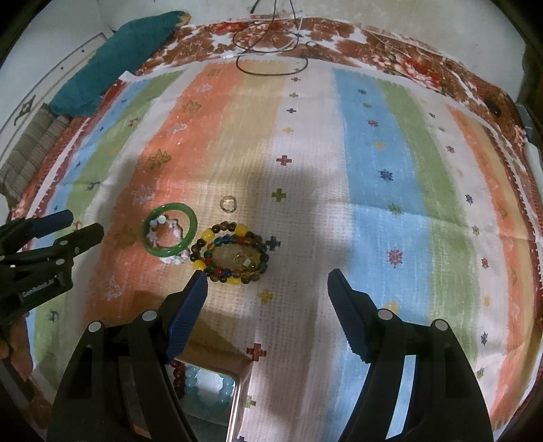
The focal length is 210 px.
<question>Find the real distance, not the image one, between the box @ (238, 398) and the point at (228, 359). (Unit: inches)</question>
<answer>That's roughly 1.9 inches.</answer>
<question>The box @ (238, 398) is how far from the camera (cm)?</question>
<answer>I'd say 10.9 centimeters.</answer>
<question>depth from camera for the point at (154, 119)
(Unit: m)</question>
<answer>Looks like 0.329 meters.</answer>
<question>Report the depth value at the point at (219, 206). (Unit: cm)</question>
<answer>I'd say 24.3 centimeters.</answer>
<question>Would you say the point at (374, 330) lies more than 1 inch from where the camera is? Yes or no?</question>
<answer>yes</answer>
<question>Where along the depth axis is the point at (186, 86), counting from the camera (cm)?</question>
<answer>Somewhere near 37.3 centimeters.</answer>
